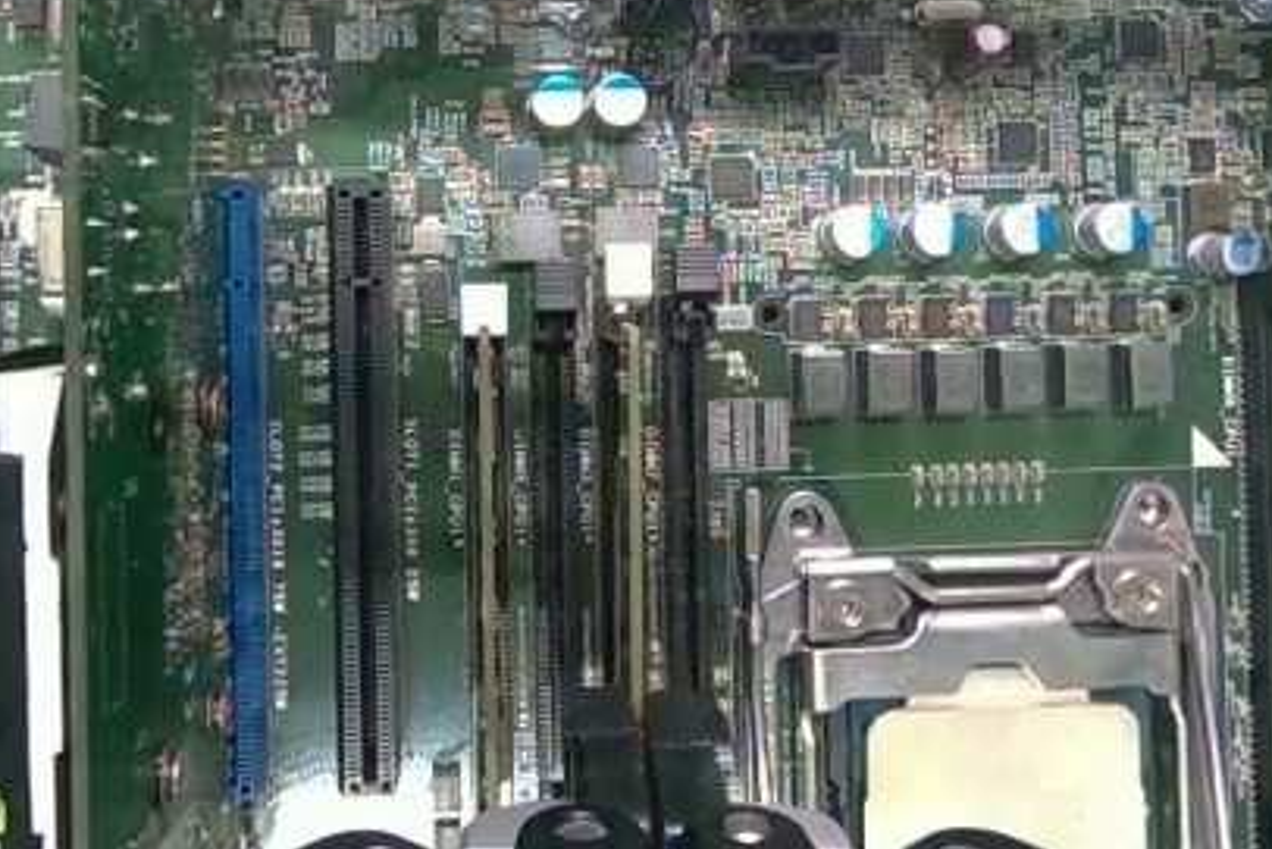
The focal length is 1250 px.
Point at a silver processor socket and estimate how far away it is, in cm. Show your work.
Location: (991, 756)
Endpoints: (758, 713), (1215, 701)
Span in pixels = √((1215 - 758)² + (713 - 701)²) = 457 px
Real span ≈ 7.1 cm
Distance from the camera = focal length × real span / span in pixels = 1250 × 7.1 / 457 = 19.4 cm
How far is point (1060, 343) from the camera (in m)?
0.194
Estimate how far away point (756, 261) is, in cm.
19.5
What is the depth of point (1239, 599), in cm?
19.7
